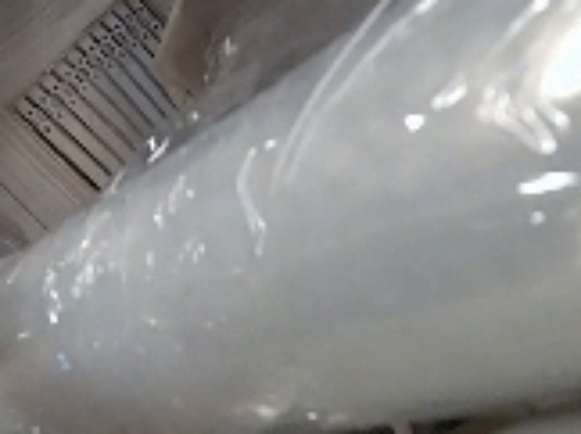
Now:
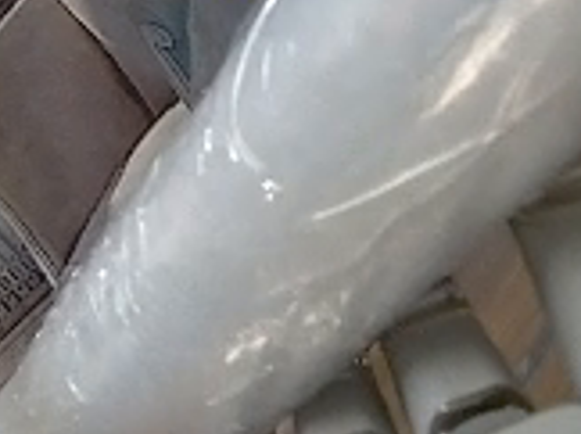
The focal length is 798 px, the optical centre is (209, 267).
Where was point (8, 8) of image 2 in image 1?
out of view
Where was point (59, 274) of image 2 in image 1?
hidden
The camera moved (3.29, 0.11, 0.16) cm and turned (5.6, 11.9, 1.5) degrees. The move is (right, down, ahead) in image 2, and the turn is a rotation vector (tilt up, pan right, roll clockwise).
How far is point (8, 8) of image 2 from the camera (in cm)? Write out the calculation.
Match in image 1: out of view, so can't triangulate
Estimated depth ~ 69.2 cm
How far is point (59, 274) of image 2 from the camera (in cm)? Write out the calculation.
Match in image 1: hidden, so can't triangulate
Estimated depth ~ 61.2 cm
